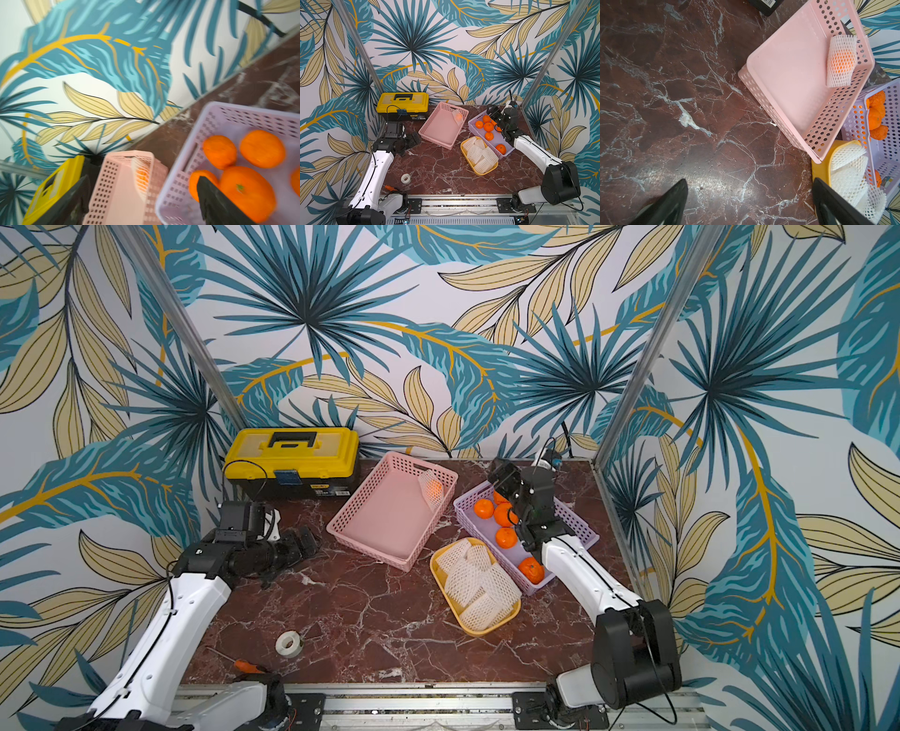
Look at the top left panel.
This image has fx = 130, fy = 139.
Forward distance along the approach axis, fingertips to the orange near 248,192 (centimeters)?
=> 6
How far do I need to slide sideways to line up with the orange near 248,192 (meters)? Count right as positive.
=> 0.16
